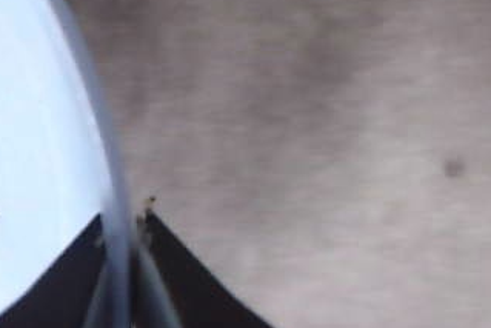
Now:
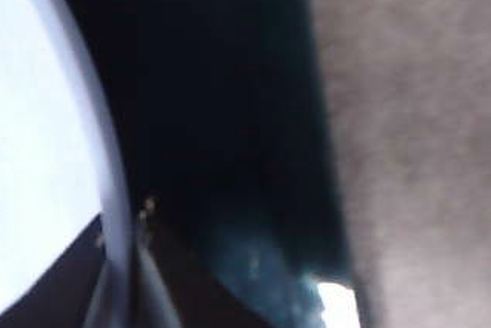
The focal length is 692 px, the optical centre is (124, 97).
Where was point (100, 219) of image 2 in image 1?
on the gripper
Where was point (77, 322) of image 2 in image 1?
on the gripper
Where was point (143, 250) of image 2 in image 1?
on the gripper
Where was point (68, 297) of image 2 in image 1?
on the gripper
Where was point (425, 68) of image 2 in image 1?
out of view
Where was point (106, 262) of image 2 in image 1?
on the gripper
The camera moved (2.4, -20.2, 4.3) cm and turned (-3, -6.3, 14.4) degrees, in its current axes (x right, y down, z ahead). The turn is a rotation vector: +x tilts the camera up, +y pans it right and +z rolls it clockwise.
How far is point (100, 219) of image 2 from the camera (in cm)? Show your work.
In image 1: it moves with the camera, so can't triangulate
Depth ≈ 12.3 cm
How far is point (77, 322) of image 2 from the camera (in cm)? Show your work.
In image 1: it moves with the camera, so can't triangulate
Depth ≈ 8.9 cm
